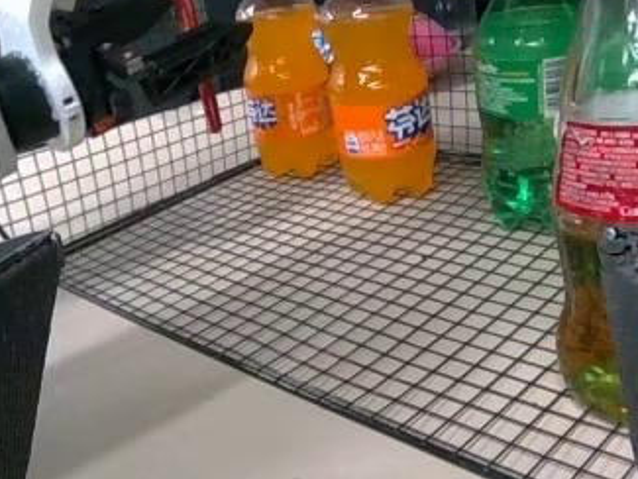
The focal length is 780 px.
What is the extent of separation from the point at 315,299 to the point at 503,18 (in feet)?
0.541

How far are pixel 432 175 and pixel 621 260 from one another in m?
0.389

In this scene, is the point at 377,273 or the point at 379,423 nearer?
the point at 379,423

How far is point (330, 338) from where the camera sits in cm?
35.2

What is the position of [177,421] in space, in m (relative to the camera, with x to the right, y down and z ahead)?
(-0.057, 0.073, 0.314)

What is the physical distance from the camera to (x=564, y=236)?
0.889ft

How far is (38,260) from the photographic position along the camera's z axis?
9.2 centimetres

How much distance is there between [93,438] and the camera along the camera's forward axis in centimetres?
31.0

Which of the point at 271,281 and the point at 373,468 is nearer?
the point at 373,468

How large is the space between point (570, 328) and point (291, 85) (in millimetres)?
291

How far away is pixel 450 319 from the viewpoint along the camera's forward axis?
355 millimetres

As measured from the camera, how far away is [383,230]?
446mm

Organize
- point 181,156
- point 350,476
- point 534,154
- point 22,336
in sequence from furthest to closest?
point 181,156, point 534,154, point 350,476, point 22,336

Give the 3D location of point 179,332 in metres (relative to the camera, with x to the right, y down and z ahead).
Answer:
(-0.067, 0.045, 0.373)

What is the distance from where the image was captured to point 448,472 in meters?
0.271

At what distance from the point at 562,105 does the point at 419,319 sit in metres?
0.131

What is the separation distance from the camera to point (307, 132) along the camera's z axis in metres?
0.526

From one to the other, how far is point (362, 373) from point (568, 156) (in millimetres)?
124

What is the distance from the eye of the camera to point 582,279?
0.885 feet

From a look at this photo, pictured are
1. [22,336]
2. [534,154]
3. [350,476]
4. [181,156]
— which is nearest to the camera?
[22,336]

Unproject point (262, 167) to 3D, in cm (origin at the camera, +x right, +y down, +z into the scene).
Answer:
(-4.2, -5.4, 57.5)

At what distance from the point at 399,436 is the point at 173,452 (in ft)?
0.280
